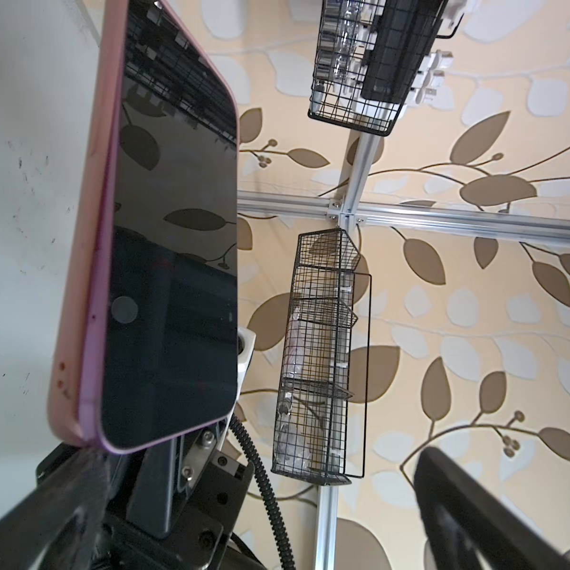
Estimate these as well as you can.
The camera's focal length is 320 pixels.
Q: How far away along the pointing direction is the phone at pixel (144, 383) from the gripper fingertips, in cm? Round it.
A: roughly 1 cm
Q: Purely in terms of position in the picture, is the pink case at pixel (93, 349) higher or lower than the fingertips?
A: higher
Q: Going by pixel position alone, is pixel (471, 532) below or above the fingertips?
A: below
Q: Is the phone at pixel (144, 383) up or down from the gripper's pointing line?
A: up
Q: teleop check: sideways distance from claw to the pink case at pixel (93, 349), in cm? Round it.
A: left by 4 cm
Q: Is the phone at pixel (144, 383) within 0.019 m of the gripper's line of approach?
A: no
